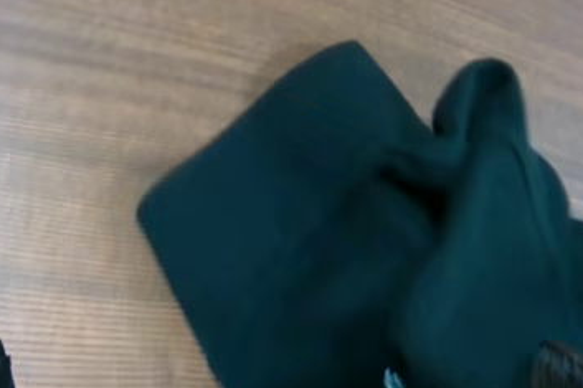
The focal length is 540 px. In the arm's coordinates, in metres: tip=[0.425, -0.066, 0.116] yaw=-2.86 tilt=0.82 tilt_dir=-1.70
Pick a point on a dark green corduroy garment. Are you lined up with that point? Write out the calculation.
Dark green corduroy garment: pixel (375, 248)
Spot straight below the gripper: (141, 344)
Error right in the image ≈ 0.086 m
Error up in the image ≈ 0.039 m
Image right, in the arm's axes = (cos(yaw), sin(yaw)) = (cos(-2.86), sin(-2.86)) = (-0.961, -0.278)
Image up, in the arm's axes = (-sin(yaw), cos(yaw)) = (0.278, -0.961)
Move = error right × image right + error up × image up = 0.086 × (-0.961, -0.278) + 0.039 × (0.278, -0.961) = (-0.072, -0.061) m
Target = tip + move = (0.425, -0.066) + (-0.072, -0.061) = (0.353, -0.127) m
Distance to move = √((-0.072)² + (-0.061)²) = 0.094 m
Lined up (within 0.02 m)? 0.094 ≥ 0.02, so no
